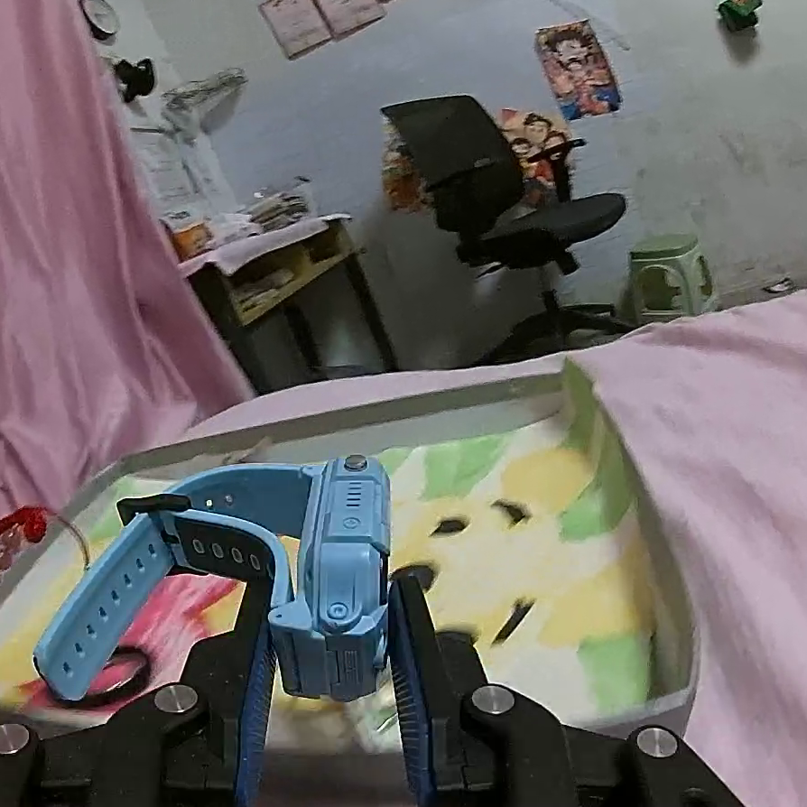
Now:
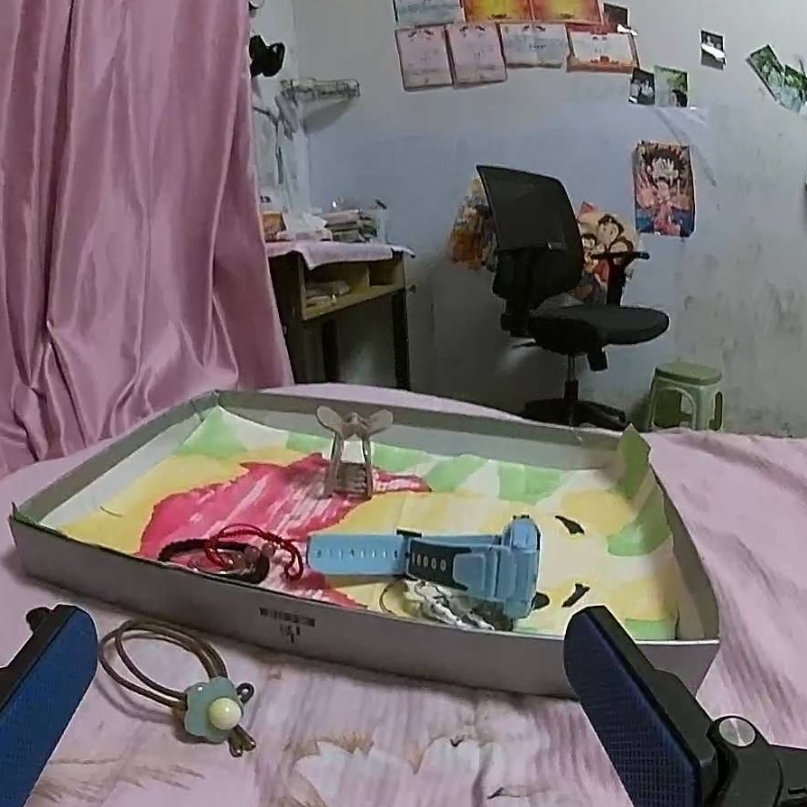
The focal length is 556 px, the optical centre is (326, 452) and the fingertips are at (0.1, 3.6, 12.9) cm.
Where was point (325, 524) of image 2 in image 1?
[216, 593]
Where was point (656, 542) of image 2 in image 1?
[620, 509]
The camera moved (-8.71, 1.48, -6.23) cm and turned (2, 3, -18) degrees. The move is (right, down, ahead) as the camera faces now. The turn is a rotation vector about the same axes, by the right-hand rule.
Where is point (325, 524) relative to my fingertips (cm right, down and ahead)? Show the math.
In image 1: (216, 593)
Lens distortion: small
Without the rotation = (216, 593) rotated by (-2, -3, 18) degrees = (142, 569)
Disparity in x = 142 - 325 = -183 px
Pixels from centre = 142 - 326 = -184 px
Depth = (focal length · move right - pixels from centre · move ahead) / disparity = (556 · (-8.71) - (-184) · (-6.23)) / (-183) = (-4842.76 - 1146.32) / (-183) = -5989.08 / (-183) = 32.7 cm
Right of the camera = (x - centre x) · depth / focal length = (325 - 326) · 32.7 / 556 = -0.1 cm
Down from the camera = (y - centre y) · depth / focal length = (524 - 452) · 32.7 / 556 = 4.2 cm
Offset = (right, down, depth) - fingertips = (-0.1, 4.2, 32.7) - (0.1, 3.6, 12.9) = (-0.2, 0.6, 19.8) cm
If I closed now, would that point be between the fingertips? no
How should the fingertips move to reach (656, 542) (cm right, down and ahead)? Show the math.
In image 1: (620, 509)
Lens distortion: too large to triangulate
Estimated depth ≈ 27.9 cm
Right of the camera ≈ 19.2 cm
Down from the camera ≈ 5.3 cm
Offset = (right, down, depth) - fingertips = (19.2, 5.3, 27.9) - (0.1, 3.6, 12.9) = (19.1, 1.7, 15.0) cm
If I closed now, would that point be between the fingertips? no
